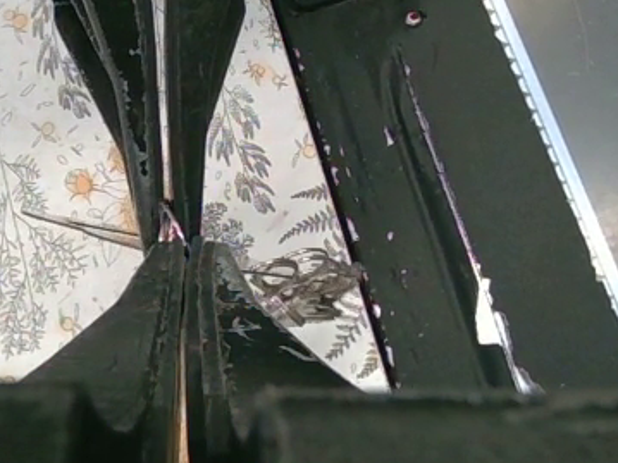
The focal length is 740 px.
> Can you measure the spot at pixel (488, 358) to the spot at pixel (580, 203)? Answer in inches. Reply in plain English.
They're about 3.9 inches apart.
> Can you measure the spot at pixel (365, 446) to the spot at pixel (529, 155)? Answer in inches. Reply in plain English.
They're about 16.6 inches apart.
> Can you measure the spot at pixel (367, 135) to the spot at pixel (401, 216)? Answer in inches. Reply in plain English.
They're about 2.1 inches apart.
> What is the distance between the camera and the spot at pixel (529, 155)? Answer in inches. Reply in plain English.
It's roughly 17.1 inches from the lens.
